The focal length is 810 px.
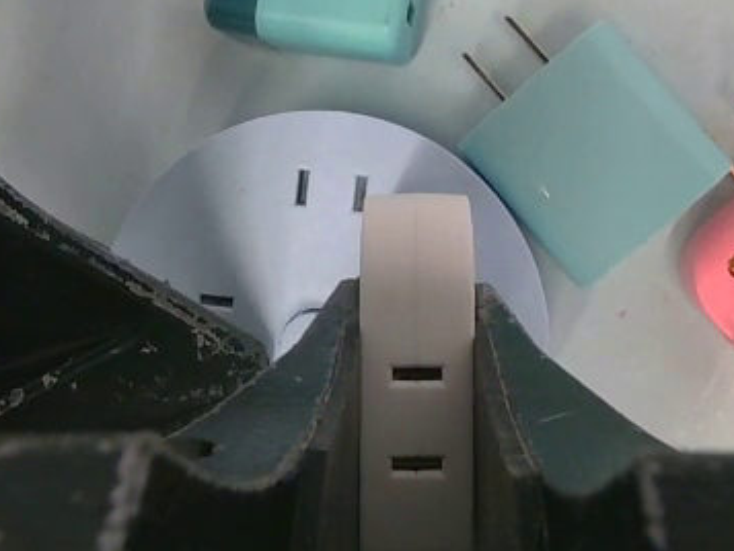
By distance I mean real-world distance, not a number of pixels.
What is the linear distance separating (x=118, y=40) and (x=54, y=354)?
10.3cm

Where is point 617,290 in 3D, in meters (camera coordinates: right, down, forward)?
(0.060, 0.004, 0.191)

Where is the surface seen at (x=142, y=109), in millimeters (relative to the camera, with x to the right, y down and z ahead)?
(-57, -43, 209)

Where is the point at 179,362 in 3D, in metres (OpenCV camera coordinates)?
(-0.035, 0.016, 0.156)

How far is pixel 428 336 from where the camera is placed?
0.120 metres

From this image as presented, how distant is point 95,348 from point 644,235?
0.108 metres

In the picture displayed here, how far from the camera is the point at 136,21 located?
0.206 metres

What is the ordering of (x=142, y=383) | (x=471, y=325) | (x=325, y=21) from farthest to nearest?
(x=325, y=21), (x=142, y=383), (x=471, y=325)

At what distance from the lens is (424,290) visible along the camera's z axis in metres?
0.124

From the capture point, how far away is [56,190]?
0.707 feet

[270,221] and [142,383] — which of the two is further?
[270,221]

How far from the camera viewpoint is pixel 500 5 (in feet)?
0.618

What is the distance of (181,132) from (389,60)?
59mm

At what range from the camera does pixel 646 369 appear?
7.54 inches

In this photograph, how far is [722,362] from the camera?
0.188 metres

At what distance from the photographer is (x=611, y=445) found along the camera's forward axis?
7.7 cm

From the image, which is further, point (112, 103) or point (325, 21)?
point (112, 103)

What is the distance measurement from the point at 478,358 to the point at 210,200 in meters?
0.079

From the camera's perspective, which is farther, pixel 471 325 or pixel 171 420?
pixel 171 420

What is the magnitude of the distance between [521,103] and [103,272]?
0.290 ft

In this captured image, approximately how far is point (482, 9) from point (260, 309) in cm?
8.9

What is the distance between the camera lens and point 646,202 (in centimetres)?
16.2

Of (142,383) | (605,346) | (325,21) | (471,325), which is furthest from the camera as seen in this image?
(605,346)
